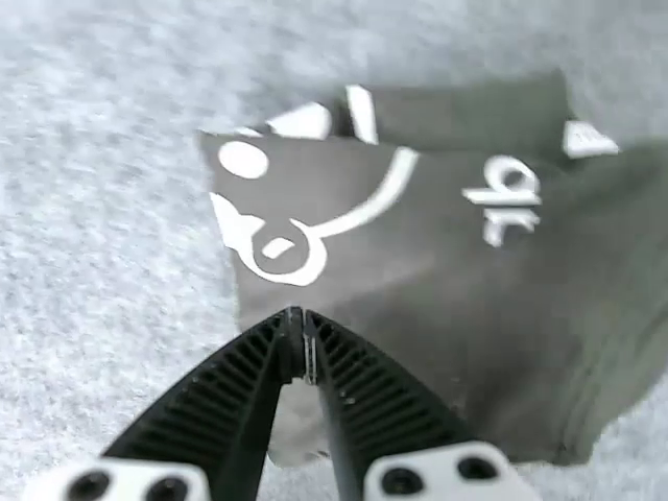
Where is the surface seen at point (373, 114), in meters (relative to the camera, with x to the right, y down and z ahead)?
(0.018, -0.047, 0.170)

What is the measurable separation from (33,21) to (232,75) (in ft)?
0.22

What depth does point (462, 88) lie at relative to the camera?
169 mm

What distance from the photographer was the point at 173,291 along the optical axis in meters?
0.20

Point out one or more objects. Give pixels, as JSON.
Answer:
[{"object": "black shirt", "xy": [437, 281]}]

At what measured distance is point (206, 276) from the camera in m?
0.20

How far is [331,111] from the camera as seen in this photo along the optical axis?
0.562ft

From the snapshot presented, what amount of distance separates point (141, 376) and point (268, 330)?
133 millimetres

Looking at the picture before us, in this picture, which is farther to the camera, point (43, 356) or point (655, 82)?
point (43, 356)

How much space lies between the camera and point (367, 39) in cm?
16.2

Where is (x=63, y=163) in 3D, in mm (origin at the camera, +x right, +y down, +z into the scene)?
(-97, -31, 180)

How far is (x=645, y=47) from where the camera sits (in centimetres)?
16.4

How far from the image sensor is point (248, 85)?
0.17 m

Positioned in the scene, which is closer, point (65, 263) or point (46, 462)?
point (65, 263)

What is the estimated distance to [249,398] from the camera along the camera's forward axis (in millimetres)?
95

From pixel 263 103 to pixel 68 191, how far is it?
84 mm

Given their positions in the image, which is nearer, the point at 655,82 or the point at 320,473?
the point at 655,82

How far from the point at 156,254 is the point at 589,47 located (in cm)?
17.9
